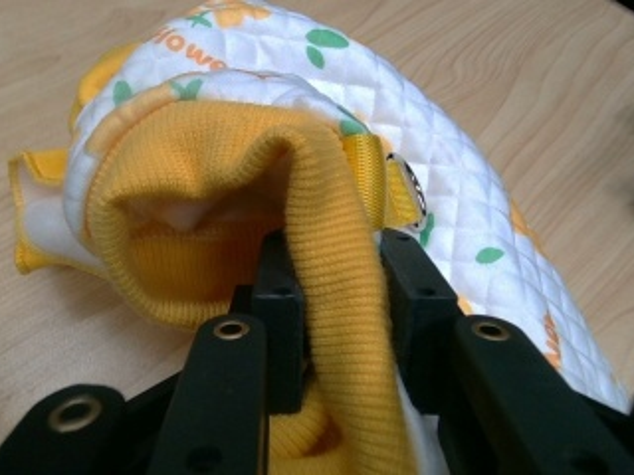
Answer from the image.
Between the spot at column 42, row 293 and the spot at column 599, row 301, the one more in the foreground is the spot at column 42, row 293.
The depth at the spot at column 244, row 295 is 8.8cm.
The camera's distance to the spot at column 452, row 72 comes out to 26.7cm.
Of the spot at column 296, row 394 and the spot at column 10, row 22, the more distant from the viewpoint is the spot at column 10, row 22.
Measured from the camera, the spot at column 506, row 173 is 23.3cm away.
